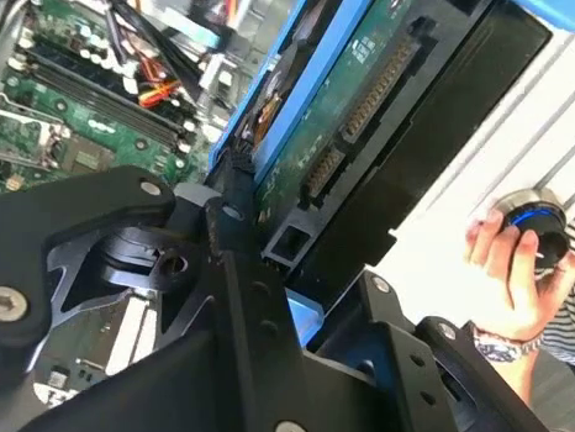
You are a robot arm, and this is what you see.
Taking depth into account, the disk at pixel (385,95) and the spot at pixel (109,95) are 0.34 metres apart.
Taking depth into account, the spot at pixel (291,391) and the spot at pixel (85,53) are 0.38 metres apart.
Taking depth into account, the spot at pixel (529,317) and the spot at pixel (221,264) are 0.47 metres apart.
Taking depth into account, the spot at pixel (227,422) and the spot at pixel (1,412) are 0.03 metres apart.
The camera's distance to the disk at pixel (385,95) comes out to 0.11 metres.
